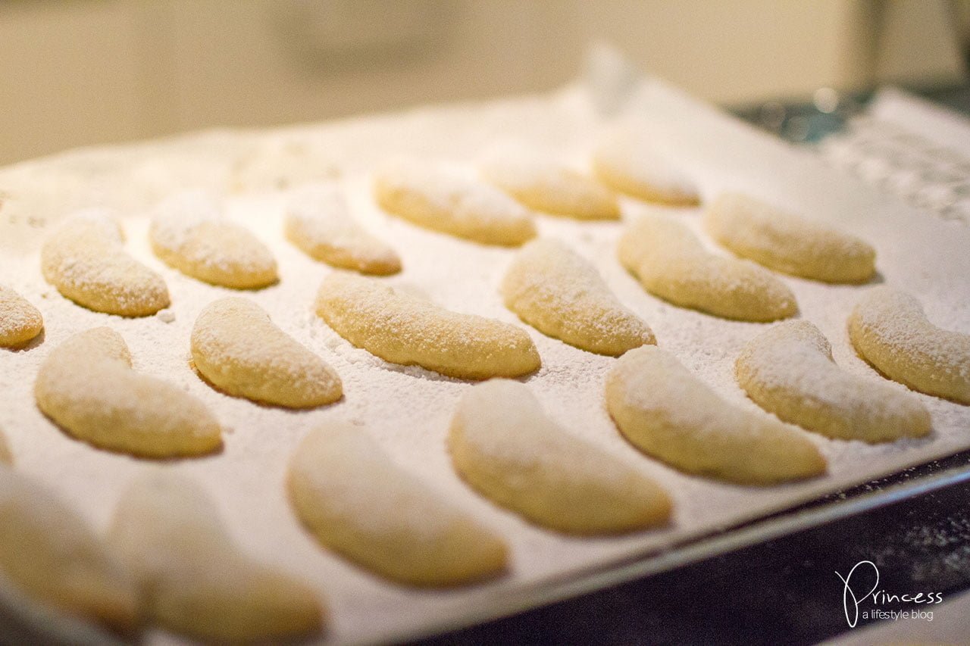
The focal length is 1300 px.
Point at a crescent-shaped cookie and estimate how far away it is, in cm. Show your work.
Location: (386, 513)
Opposite edges: (293, 457), (491, 575)
Apparent span = sqrt((491 - 293)^2 + (575 - 457)^2) = 230 px
Actual span ≈ 4.9 cm
Distance from the camera = focal length * actual span / apparent span = 1300 * 4.9 / 230 = 27.7 cm
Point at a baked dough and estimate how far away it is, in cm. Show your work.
Location: (423, 330)
Opposite edges: (316, 297), (537, 366)
Apparent span = sqrt((537 - 316)^2 + (366 - 297)^2) = 232 px
Actual span ≈ 6.1 cm
Distance from the camera = focal length * actual span / apparent span = 1300 * 6.1 / 232 = 34.2 cm
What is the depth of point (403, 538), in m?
0.269
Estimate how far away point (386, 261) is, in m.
0.392
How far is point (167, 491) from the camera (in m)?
0.280
